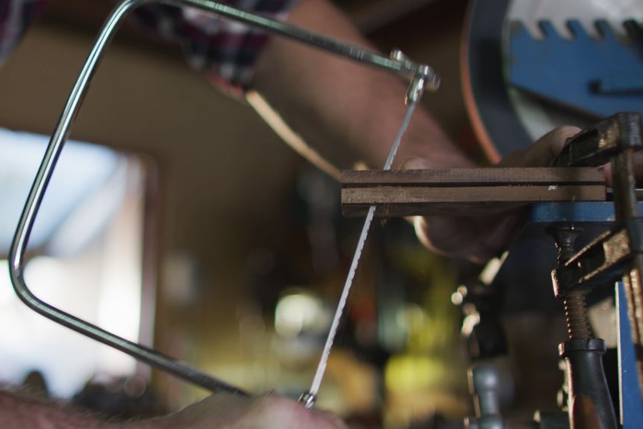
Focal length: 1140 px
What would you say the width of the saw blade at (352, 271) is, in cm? approx. 0.3 cm
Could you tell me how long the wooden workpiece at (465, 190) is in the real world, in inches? approx. 4.9 in
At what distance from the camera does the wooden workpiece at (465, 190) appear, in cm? approx. 54.4 cm
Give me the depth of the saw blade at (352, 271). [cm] approx. 57.5 cm
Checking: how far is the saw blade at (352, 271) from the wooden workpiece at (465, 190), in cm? approx. 7.2 cm
